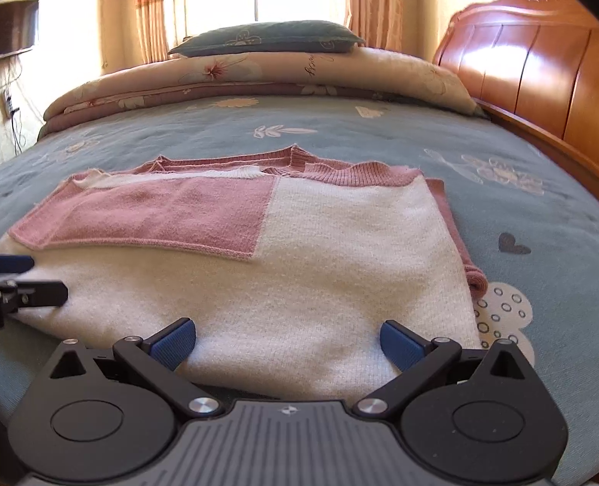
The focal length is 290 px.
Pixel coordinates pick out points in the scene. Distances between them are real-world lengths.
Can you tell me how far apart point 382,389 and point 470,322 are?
0.097 meters

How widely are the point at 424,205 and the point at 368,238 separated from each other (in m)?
0.067

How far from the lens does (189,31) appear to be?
6.581 ft

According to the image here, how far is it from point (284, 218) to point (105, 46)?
9.558ft

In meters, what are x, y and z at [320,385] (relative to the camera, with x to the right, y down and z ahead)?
(0.010, 0.065, 0.120)

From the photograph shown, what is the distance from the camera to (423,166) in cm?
36.4

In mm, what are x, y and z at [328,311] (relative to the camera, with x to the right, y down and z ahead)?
(16, 37, 154)

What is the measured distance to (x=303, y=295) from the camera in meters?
0.161

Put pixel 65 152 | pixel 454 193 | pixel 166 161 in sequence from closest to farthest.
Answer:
pixel 454 193, pixel 166 161, pixel 65 152

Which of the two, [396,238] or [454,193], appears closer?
[396,238]

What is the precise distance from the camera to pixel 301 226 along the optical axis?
0.204 m

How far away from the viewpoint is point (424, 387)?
6.3 centimetres

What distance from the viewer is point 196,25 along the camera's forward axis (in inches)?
77.71

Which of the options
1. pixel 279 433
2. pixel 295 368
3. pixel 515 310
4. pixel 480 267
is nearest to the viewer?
pixel 279 433

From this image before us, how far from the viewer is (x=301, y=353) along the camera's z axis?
13.0cm

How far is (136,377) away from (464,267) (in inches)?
7.40

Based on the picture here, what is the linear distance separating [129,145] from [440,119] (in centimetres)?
76.1

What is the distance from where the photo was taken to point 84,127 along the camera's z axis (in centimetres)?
77.3

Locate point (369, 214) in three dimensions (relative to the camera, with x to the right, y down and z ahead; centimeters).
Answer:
(5.6, -2.3, 22.4)

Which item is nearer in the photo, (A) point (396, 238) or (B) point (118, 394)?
(B) point (118, 394)

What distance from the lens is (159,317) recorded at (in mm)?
147

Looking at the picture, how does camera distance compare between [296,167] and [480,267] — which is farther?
[296,167]

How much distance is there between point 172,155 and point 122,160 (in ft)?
0.338
